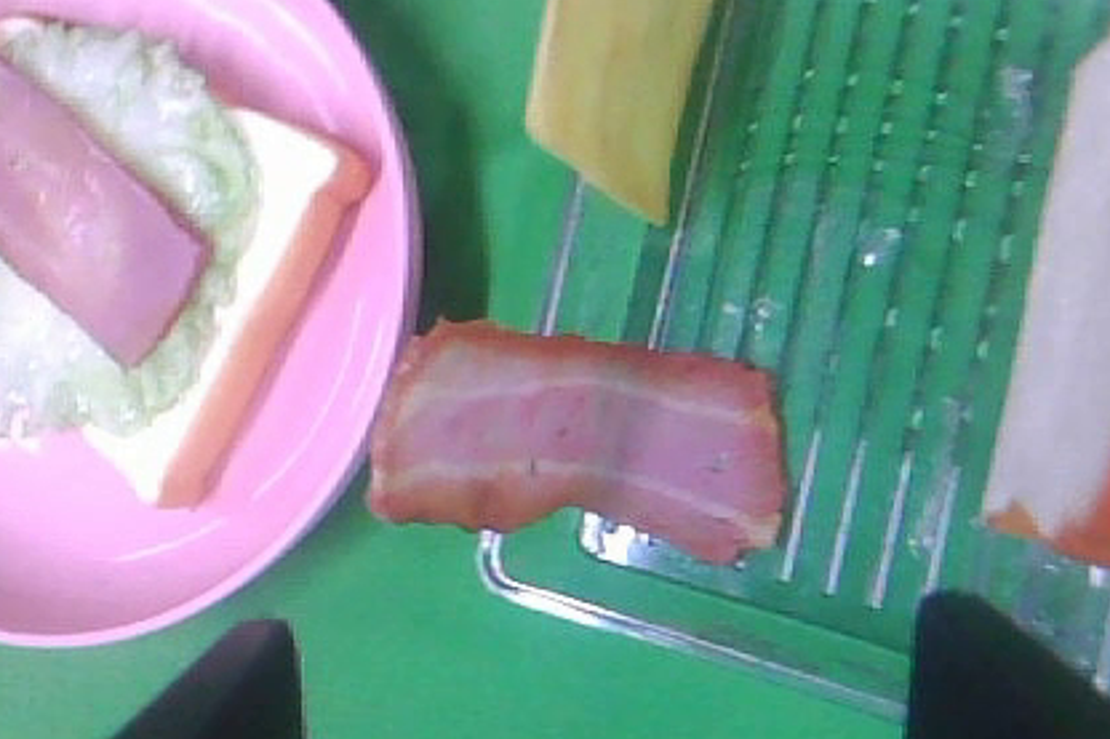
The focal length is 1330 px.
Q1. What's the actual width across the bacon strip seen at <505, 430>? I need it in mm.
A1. 41

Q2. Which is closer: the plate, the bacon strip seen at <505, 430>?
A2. bacon strip

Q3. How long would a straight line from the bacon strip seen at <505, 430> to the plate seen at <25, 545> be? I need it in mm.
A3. 171

